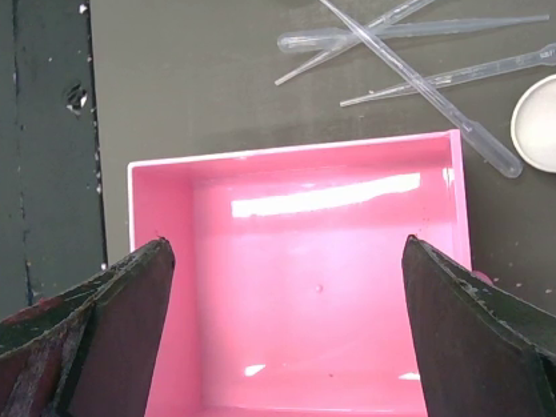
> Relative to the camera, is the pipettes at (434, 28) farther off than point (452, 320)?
Yes.
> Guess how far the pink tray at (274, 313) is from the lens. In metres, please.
About 0.32 meters.
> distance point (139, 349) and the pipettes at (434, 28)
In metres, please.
About 0.26 meters.
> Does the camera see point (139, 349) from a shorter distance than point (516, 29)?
Yes.
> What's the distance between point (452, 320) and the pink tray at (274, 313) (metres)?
About 0.22 meters.
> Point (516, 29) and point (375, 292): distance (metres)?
About 0.17 meters.
